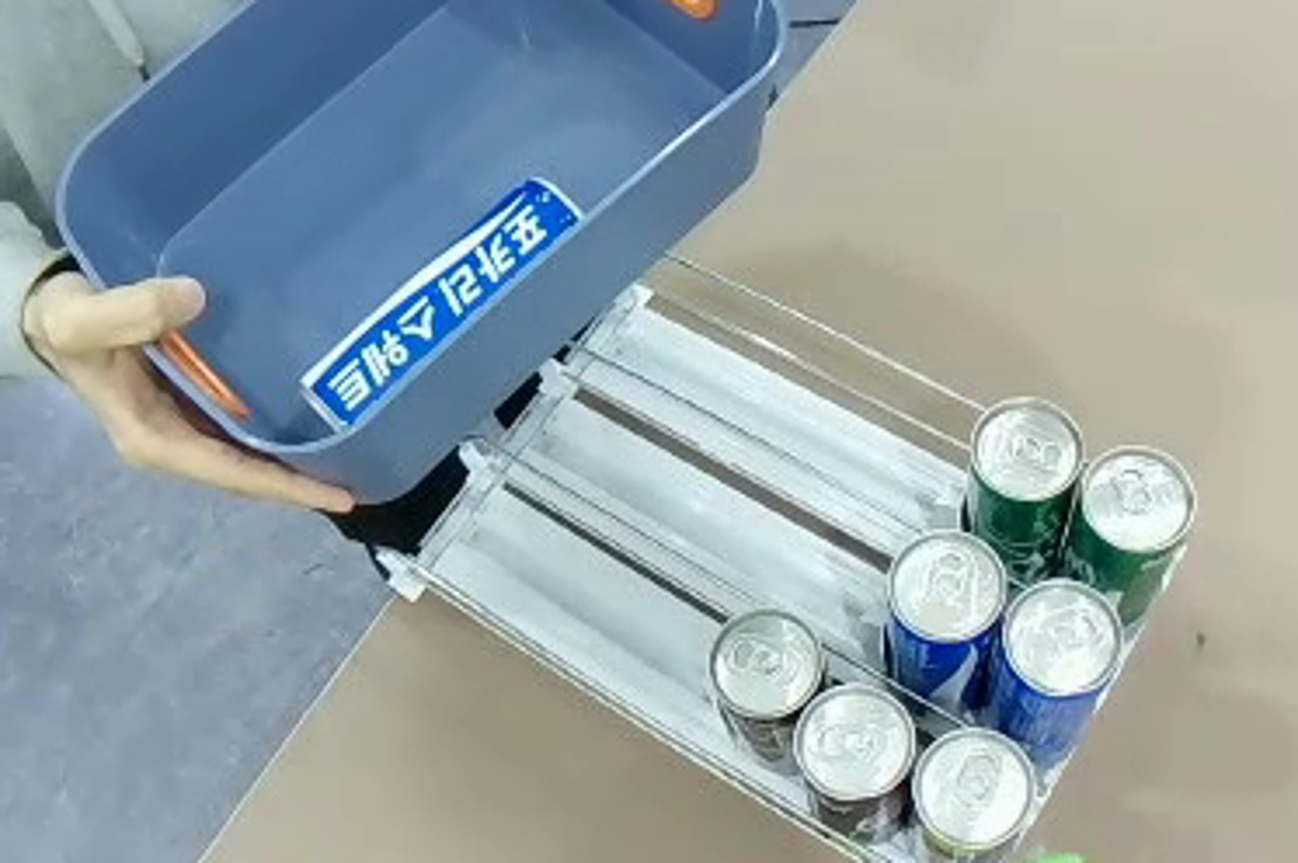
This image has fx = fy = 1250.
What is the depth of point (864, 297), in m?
0.758
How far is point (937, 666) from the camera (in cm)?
54.9
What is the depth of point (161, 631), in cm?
176.7
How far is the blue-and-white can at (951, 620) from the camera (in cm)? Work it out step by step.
Real size ≈ 4.6 cm
Edge pixels: (888, 605), (993, 631)
Size in pixels = √((993 − 888)² + (631 − 605)²) = 108 px
Distance = focal length × real size / size in pixels = 1250 × 4.6 / 108 = 53.2 cm
